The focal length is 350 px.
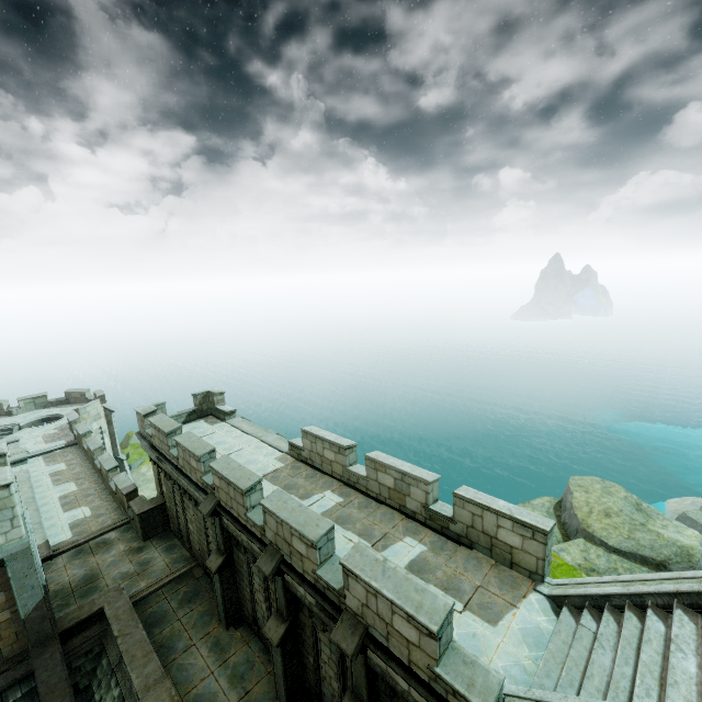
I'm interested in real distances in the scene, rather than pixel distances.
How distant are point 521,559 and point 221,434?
13.1m

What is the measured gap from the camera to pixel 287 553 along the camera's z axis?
8719mm

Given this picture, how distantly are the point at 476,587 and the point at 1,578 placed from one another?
44.5ft

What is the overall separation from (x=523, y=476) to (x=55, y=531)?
215 feet

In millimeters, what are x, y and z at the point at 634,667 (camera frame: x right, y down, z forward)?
(4374, 4881, 5414)

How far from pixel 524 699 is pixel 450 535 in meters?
3.85

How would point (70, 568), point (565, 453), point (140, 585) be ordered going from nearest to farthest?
1. point (140, 585)
2. point (70, 568)
3. point (565, 453)

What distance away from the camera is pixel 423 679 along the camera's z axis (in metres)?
6.12

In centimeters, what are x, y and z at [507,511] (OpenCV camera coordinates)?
(368, 379, 827)

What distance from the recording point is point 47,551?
15555mm

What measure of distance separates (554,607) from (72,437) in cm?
3373

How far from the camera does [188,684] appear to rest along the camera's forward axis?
10.5 metres

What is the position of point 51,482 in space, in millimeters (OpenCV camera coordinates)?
(-19057, 8326, 22297)

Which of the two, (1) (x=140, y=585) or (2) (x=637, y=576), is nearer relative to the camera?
(2) (x=637, y=576)

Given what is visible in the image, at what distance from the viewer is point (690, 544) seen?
43.5 feet

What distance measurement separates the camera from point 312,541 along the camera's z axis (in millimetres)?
7781

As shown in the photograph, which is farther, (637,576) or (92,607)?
(92,607)

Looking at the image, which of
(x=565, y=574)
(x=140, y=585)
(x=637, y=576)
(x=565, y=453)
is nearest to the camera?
(x=637, y=576)

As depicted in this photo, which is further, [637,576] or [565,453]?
[565,453]

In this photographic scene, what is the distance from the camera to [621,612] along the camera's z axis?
21.4 ft

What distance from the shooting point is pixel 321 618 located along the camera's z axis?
319 inches

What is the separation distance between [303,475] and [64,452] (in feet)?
79.0

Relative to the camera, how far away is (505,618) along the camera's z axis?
23.6 ft
